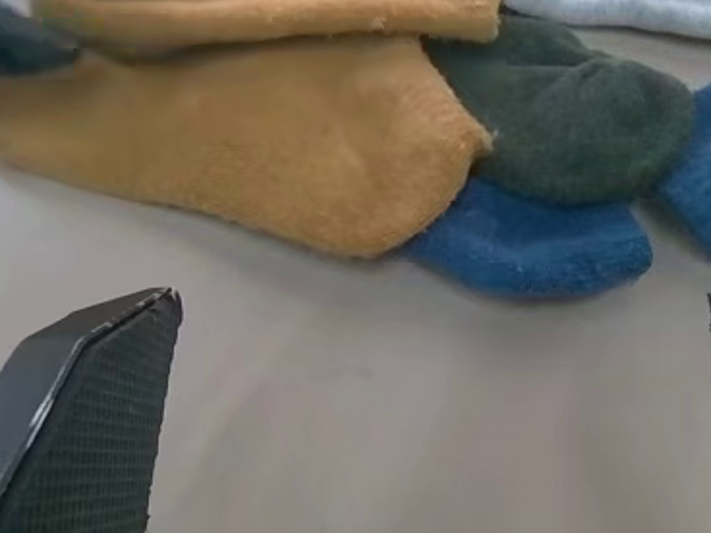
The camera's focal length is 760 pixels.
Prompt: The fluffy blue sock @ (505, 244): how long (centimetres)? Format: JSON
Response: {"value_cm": 5.7}

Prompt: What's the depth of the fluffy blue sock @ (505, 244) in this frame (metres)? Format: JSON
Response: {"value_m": 0.200}

